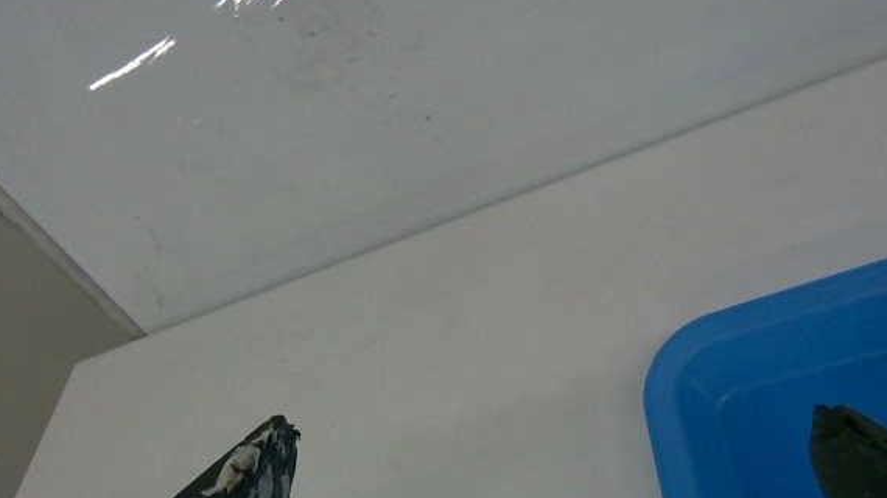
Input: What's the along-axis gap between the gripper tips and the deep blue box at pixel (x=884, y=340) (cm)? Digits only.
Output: 12.0
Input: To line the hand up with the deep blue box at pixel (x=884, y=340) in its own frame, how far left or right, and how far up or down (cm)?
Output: right by 13.9, down by 6.6
